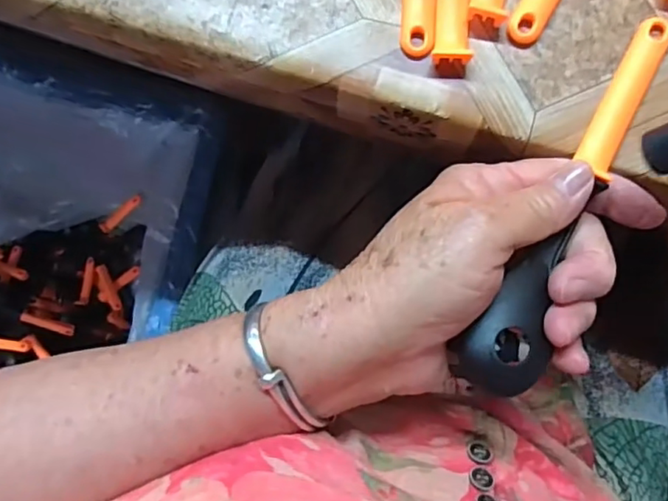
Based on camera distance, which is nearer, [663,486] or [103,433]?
[103,433]

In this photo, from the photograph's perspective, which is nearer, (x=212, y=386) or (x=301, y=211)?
(x=212, y=386)

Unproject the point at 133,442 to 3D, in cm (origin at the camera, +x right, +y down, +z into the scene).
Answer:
(-7.4, 7.1, 22.4)

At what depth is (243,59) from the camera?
0.258 m

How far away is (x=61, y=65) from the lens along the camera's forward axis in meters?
0.541

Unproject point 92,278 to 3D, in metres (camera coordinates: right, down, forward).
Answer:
(-0.381, 0.043, 0.946)

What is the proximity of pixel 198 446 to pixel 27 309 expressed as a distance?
32.06 inches

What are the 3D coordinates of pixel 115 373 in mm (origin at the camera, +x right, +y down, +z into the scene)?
(-86, 48, 236)

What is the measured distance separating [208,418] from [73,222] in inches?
30.76

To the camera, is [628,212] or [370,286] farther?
[628,212]

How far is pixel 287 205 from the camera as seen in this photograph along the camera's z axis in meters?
0.401

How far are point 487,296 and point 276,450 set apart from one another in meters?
0.101

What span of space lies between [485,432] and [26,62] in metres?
0.518

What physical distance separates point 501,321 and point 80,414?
0.540 feet

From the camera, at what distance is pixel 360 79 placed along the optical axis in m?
0.252

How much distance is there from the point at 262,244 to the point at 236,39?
6.80 inches

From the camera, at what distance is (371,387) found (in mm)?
229

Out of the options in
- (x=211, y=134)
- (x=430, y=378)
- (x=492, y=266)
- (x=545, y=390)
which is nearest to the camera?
(x=492, y=266)

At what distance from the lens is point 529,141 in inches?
9.65

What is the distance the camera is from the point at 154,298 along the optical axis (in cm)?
56.5

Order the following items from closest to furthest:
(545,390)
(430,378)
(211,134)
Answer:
(430,378), (545,390), (211,134)

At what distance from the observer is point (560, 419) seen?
1.218ft

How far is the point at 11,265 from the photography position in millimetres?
933
